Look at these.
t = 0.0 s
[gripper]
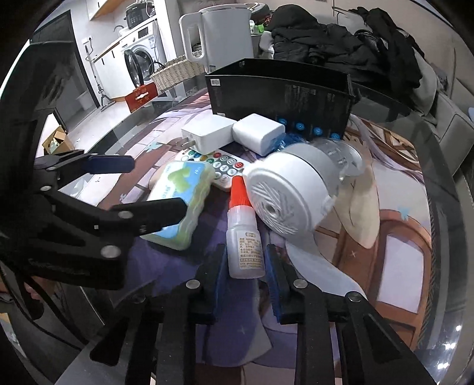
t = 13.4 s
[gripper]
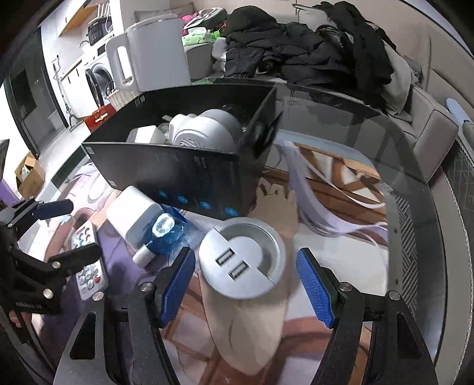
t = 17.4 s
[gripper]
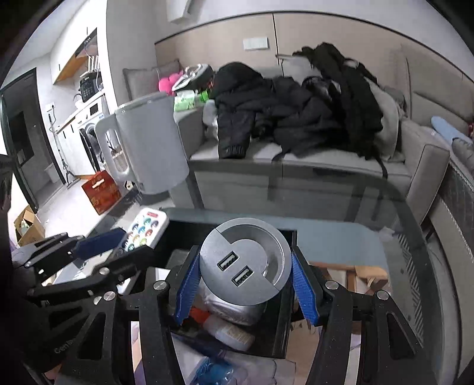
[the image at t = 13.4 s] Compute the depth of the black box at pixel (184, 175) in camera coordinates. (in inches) 4.5
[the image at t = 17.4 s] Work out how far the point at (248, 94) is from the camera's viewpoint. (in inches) 31.8
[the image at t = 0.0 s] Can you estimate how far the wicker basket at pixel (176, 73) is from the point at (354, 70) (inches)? 37.6
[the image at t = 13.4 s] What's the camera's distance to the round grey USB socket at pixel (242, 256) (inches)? 4.1
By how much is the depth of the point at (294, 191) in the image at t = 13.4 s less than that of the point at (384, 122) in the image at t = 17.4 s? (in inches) 14.5
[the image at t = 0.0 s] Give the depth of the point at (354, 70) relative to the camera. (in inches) 20.0
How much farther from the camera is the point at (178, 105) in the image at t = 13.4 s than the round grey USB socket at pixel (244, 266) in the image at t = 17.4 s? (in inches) 3.6
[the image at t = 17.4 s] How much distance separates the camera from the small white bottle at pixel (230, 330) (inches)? 5.7
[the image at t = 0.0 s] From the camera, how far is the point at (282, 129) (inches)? 7.0
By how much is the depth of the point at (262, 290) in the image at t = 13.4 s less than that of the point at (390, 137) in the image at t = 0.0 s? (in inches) 4.5
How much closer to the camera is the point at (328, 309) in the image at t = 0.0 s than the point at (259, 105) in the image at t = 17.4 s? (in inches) 27.3
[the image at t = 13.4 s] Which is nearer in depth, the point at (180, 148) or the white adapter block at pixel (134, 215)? point at (180, 148)
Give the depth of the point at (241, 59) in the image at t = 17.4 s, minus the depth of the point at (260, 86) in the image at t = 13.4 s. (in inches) 33.0
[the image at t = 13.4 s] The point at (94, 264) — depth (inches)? 4.7
